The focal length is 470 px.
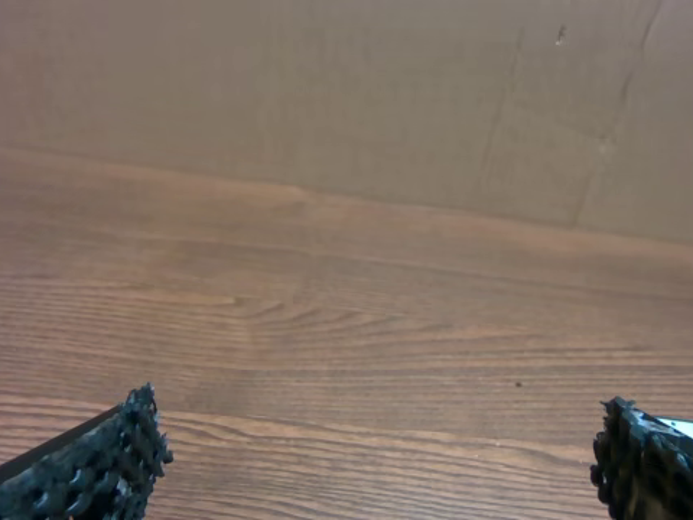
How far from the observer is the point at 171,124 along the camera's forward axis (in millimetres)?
581

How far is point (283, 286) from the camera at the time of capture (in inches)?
16.50

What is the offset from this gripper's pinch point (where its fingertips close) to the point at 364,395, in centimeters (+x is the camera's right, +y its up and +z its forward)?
(0.5, -5.8, 22.5)

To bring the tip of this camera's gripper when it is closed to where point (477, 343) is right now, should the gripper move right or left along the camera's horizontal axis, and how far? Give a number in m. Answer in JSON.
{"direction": "right", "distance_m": 0.101}

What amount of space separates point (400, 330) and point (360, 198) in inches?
10.17

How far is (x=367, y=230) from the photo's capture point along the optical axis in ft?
1.736

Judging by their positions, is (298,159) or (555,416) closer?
(555,416)

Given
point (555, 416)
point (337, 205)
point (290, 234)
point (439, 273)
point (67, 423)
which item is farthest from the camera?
point (337, 205)

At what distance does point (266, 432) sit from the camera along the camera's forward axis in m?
0.287

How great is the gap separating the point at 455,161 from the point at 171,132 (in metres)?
0.350

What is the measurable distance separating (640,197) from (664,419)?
381 millimetres

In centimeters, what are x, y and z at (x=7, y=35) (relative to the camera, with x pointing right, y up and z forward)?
(-36.9, 24.5, 54.3)

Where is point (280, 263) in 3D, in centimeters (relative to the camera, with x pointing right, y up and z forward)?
(-6.1, -0.3, 44.8)

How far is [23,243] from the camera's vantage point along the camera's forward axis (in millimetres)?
432

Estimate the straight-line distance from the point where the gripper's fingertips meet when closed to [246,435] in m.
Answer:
0.212

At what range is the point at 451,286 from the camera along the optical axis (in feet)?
1.481

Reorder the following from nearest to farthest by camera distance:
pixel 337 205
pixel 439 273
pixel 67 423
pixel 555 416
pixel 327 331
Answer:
pixel 67 423
pixel 555 416
pixel 327 331
pixel 439 273
pixel 337 205

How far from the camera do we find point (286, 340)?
0.360 metres

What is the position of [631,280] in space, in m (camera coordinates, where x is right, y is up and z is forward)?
(0.324, -0.024, 0.506)

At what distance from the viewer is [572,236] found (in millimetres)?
591

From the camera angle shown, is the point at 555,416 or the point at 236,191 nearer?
the point at 555,416

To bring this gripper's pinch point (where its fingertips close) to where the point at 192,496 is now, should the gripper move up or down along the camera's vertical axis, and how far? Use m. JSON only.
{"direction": "down", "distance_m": 0.088}

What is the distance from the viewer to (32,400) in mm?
291

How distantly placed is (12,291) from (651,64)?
0.675 metres

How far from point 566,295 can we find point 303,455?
321 mm

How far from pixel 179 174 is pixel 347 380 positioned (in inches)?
15.27

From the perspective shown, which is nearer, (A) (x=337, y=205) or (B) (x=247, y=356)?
(B) (x=247, y=356)
